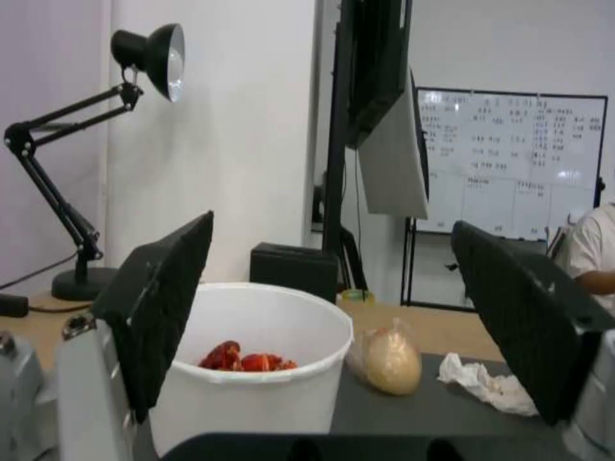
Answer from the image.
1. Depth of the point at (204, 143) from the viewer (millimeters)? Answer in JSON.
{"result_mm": 828}
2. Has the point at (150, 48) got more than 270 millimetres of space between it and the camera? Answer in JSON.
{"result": true}
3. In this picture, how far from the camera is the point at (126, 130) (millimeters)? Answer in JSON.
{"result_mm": 835}
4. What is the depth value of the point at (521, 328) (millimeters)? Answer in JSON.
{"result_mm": 92}
